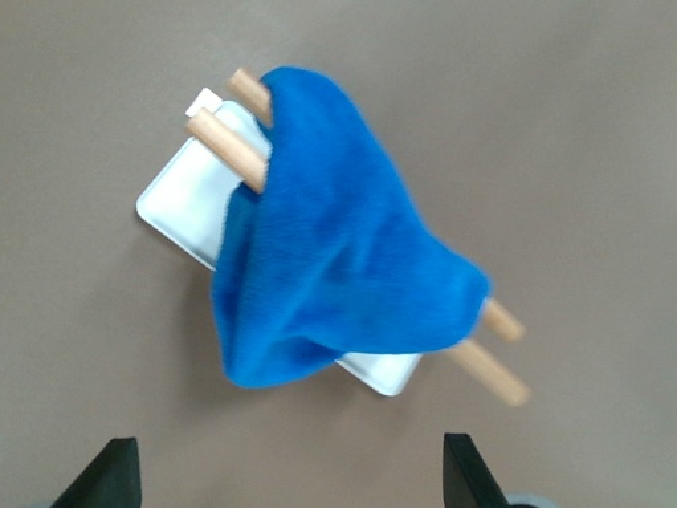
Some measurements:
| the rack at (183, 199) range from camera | 35.2 cm. |
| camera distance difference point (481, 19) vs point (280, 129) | 22.3 cm. |
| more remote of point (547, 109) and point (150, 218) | Point (547, 109). |
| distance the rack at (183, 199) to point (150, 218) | 2.6 cm. |
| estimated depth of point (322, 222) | 23.8 cm. |
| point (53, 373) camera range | 31.6 cm. |
